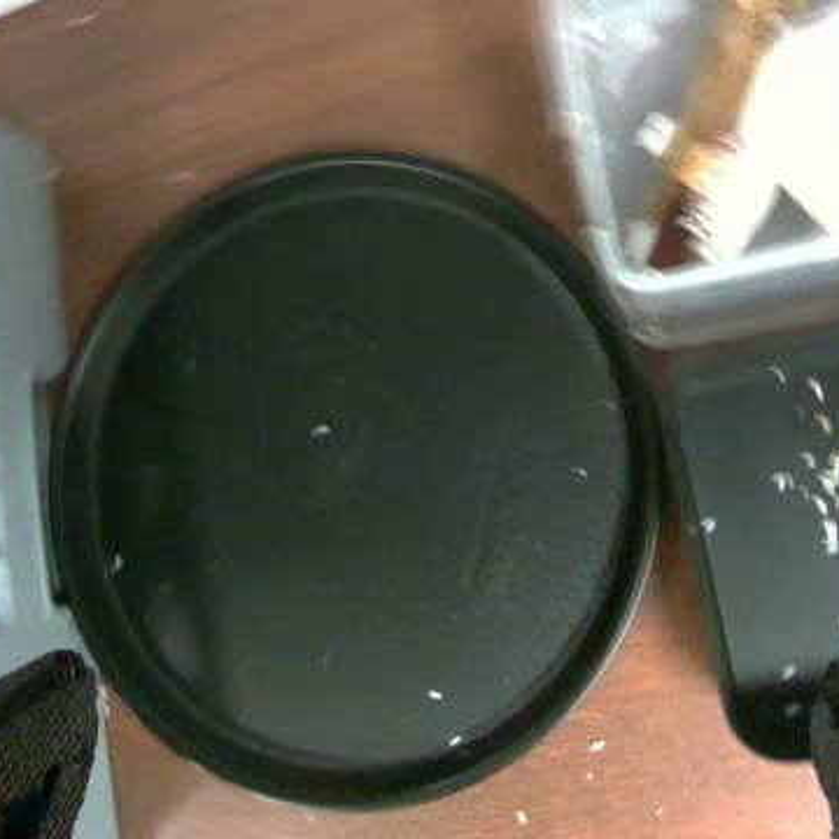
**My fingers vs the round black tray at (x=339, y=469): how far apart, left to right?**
Approximately 6.6 centimeters left.

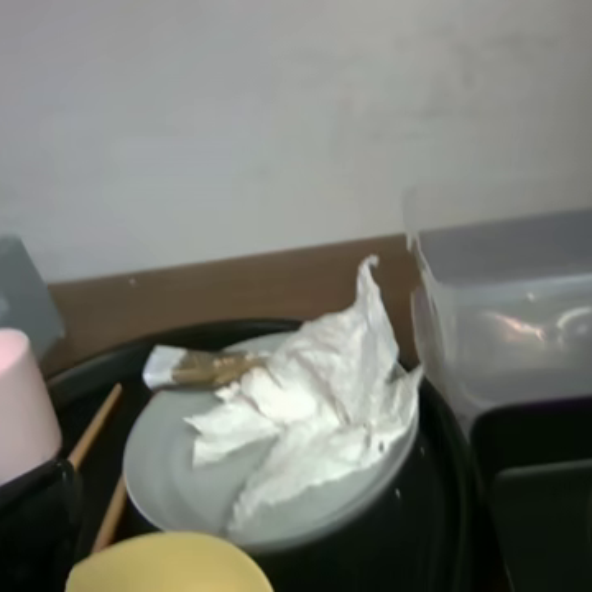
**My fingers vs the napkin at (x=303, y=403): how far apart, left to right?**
Approximately 2.0 centimeters left.

